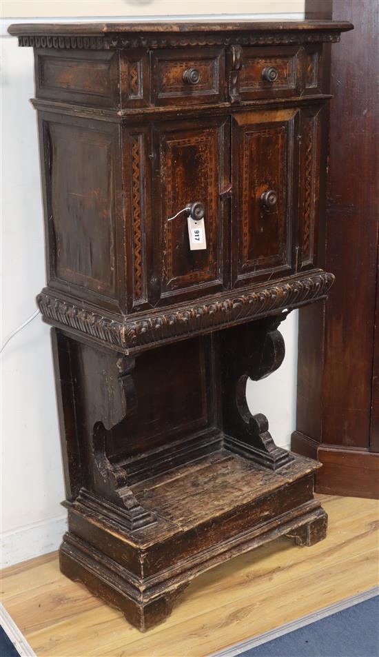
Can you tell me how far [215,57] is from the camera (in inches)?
85.4

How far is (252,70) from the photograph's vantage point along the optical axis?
7.40ft

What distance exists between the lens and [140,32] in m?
1.94

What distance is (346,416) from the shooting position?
3.10 metres

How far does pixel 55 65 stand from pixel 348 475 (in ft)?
5.84

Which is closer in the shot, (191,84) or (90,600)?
(191,84)

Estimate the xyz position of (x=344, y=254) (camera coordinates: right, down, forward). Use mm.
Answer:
(529, -252, 2945)

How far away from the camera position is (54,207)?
2354 mm

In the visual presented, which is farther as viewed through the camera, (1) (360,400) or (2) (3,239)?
(1) (360,400)

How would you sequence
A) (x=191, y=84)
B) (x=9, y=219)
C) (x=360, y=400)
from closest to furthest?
(x=191, y=84)
(x=9, y=219)
(x=360, y=400)

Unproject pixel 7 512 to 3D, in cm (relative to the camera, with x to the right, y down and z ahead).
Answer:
(-58, 58, 273)

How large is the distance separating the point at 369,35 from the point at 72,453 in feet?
5.31

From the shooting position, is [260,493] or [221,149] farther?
[260,493]

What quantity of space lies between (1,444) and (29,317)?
406 mm

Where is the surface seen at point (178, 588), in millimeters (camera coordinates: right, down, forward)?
(-33, 755, 2504)

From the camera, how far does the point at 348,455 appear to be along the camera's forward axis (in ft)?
10.2

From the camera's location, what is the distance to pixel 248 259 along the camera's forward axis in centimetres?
240

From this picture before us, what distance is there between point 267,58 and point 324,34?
0.22 m

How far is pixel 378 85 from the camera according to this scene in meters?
2.77

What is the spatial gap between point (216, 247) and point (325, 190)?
737 mm

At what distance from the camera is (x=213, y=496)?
105 inches

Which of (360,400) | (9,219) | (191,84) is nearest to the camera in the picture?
(191,84)

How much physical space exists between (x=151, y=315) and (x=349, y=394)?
45.1 inches
